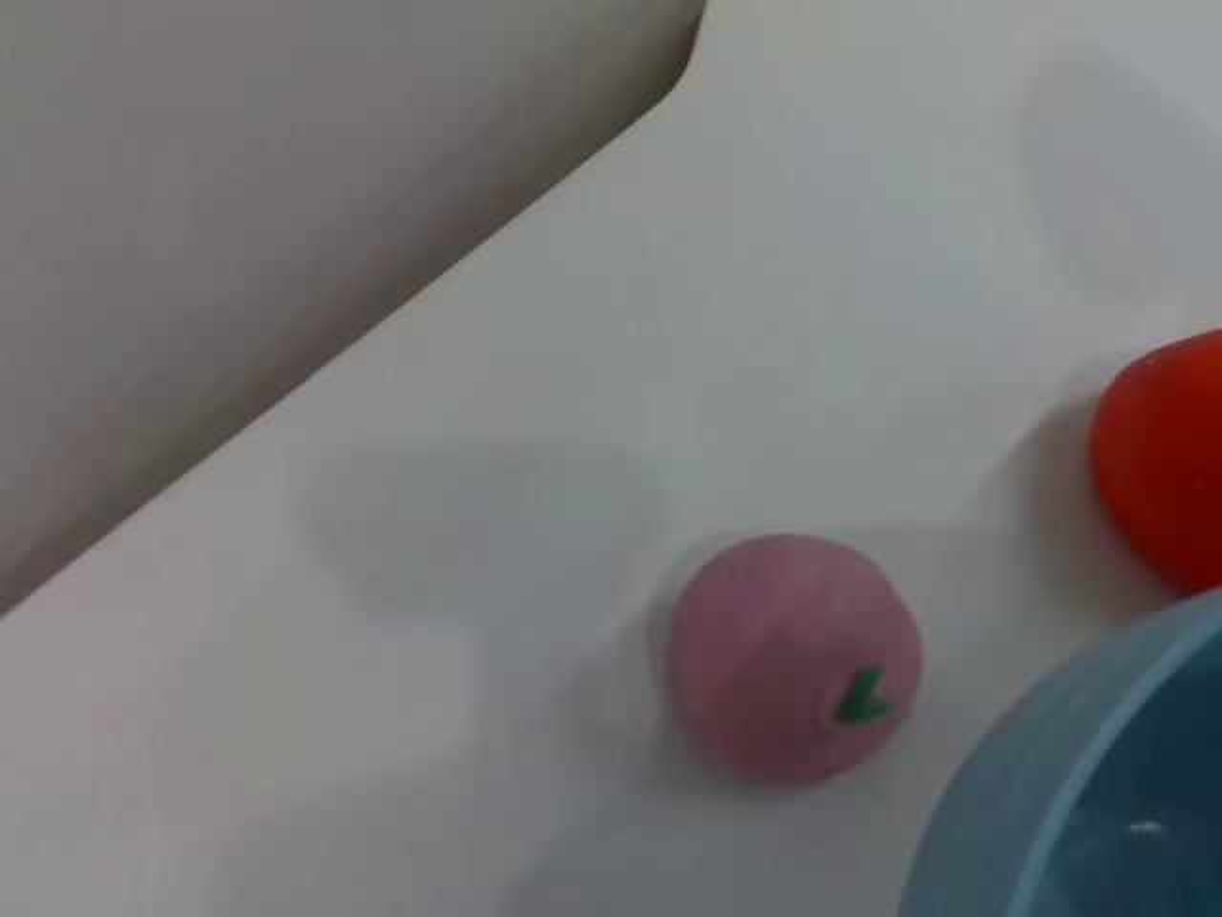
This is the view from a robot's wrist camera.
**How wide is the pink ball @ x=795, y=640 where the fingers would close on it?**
Just about 0.062 m.

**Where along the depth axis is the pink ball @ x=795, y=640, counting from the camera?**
Close to 0.278 m.

